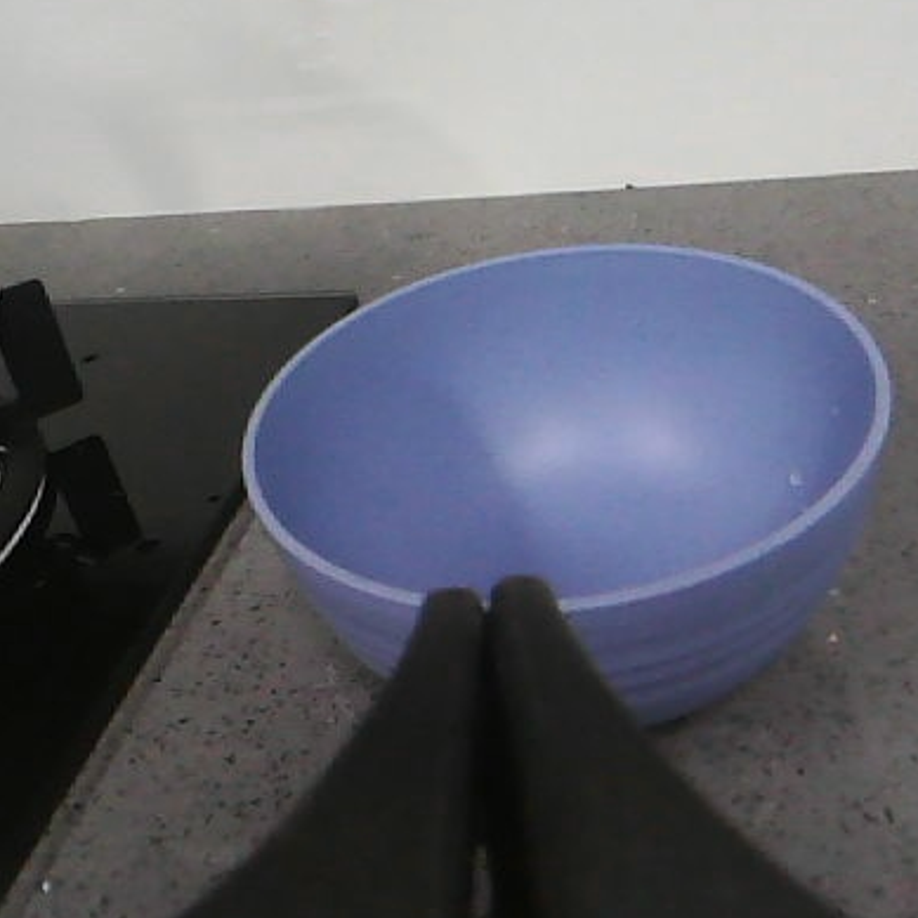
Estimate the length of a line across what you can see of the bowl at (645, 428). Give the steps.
Real size ≈ 14.3 cm
Opposite edges: (258, 406), (863, 523)
Size in the image = sqrt((863 - 258)^2 + (523 - 406)^2) = 616 px
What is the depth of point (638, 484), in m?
0.329
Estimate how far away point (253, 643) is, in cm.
31.8
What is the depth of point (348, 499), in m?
0.302
